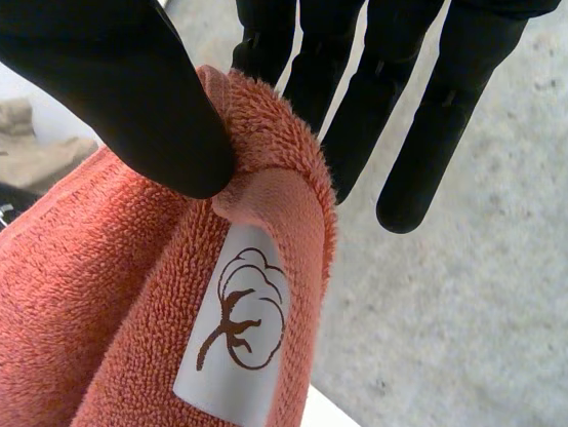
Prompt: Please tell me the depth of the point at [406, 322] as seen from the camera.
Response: Its depth is about 62.3 cm.

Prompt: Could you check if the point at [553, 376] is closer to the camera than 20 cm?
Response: Nope

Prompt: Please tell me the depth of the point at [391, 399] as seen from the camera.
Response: 62.5 cm.

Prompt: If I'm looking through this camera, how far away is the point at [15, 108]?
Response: The depth is 72.0 cm.

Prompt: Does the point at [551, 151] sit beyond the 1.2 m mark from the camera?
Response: Nope

